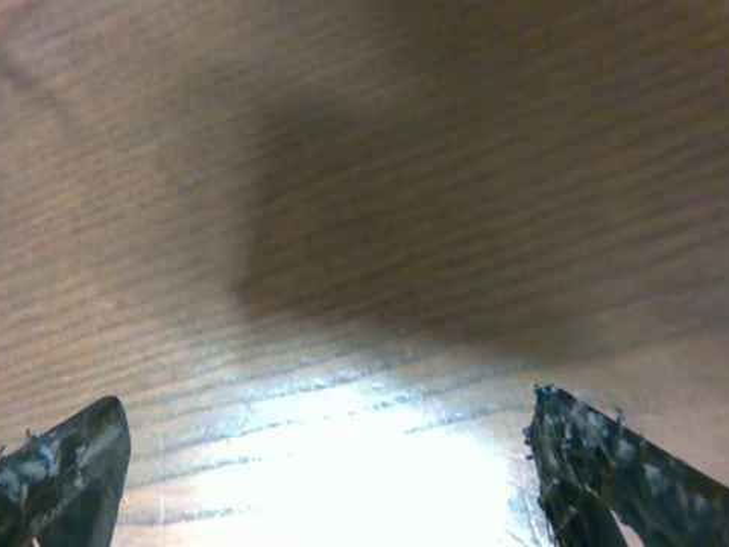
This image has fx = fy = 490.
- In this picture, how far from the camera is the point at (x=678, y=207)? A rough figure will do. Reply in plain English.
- In this image, the depth of the point at (x=678, y=207) is roughly 14 centimeters.
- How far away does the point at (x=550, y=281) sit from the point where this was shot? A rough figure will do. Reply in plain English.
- Along the camera's viewing axis, the point at (x=550, y=281) is 14 centimeters out.
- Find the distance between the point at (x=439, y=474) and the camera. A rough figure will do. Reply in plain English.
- The distance from the camera to the point at (x=439, y=474) comes out to 15 centimeters.
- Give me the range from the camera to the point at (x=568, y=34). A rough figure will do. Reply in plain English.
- Seen from the camera, the point at (x=568, y=34) lies at a depth of 14 centimeters.
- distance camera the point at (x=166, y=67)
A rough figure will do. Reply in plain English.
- From the look of it, the point at (x=166, y=67) is 15 centimeters from the camera.
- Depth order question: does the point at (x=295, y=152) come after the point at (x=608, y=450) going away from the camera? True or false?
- True.
